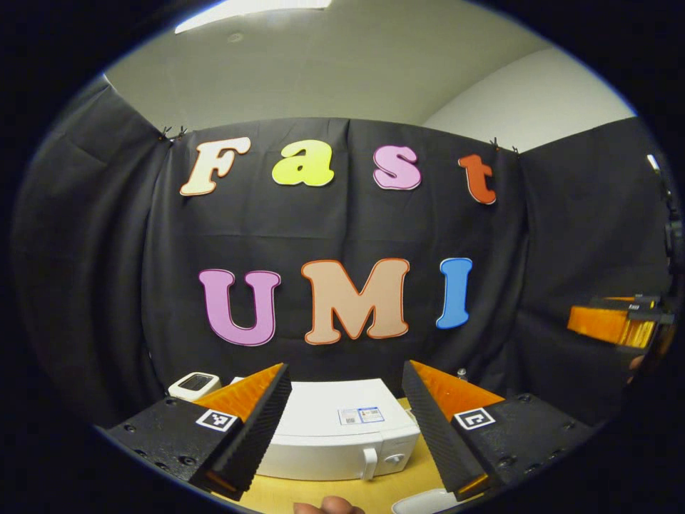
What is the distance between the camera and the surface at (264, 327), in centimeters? Around 66.8 cm.
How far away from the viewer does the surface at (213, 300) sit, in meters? Approximately 0.662 m.
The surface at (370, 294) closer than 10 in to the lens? Nope.
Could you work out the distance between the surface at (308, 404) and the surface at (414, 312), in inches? About 19.2 in apart.
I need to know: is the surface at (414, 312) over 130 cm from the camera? Nope.
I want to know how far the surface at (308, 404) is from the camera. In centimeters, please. The camera is 38.8 cm from the surface at (308, 404).
